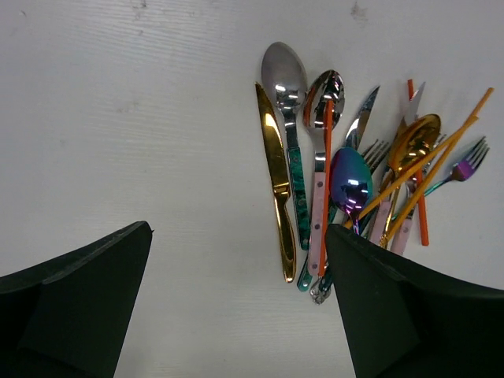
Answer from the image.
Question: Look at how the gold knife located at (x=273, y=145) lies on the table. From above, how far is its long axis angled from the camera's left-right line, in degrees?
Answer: 81 degrees

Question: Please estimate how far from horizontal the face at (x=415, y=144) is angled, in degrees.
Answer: 33 degrees

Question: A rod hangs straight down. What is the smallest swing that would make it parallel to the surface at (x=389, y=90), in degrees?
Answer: 90 degrees

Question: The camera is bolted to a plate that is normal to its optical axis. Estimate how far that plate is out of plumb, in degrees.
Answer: 72 degrees

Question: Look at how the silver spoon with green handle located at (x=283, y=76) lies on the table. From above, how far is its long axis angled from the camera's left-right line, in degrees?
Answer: 86 degrees

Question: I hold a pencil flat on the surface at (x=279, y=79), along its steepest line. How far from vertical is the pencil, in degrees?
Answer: 86 degrees

